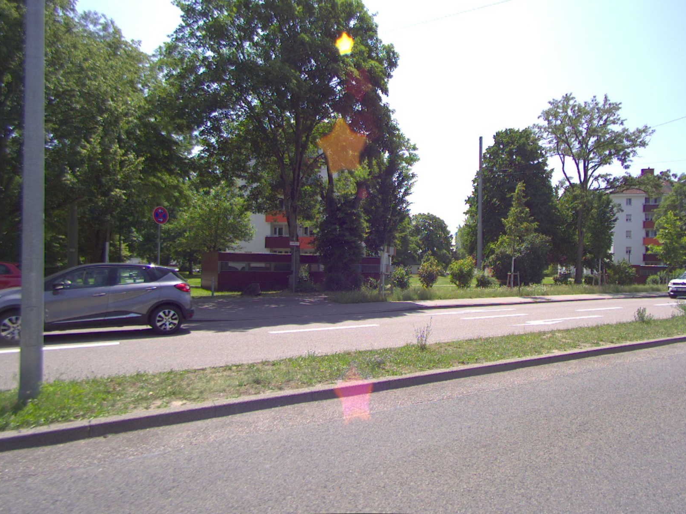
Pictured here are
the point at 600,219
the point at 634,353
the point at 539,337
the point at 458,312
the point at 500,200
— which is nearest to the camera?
the point at 634,353

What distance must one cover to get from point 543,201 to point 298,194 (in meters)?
22.5

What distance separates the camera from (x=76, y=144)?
54.4 feet

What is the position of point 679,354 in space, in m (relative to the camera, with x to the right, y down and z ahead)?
(5.77, 1.61, 6.94)

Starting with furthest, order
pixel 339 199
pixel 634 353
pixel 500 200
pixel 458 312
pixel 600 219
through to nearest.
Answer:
pixel 500 200 → pixel 600 219 → pixel 339 199 → pixel 458 312 → pixel 634 353

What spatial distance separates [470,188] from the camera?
131 feet

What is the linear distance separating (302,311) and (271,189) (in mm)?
11045

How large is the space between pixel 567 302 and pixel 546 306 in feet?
9.57

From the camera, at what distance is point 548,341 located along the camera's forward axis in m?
7.37

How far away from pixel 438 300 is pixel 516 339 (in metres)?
9.99

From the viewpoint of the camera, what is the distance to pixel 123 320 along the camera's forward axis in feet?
30.2

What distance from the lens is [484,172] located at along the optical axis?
3714cm

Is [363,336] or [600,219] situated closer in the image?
[363,336]

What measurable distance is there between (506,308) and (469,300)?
117 inches

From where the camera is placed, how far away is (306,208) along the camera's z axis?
24419 millimetres

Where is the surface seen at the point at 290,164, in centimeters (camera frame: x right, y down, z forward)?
(-272, -465, 2224)

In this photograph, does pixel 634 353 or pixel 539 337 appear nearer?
pixel 634 353

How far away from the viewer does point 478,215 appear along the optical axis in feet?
115

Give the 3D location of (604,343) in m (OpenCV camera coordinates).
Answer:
(4.63, 1.47, 7.24)

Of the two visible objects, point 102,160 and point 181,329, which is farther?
point 102,160

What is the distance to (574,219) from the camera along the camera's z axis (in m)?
41.2

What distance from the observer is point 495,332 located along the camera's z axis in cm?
822

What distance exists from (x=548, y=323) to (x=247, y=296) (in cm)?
1192
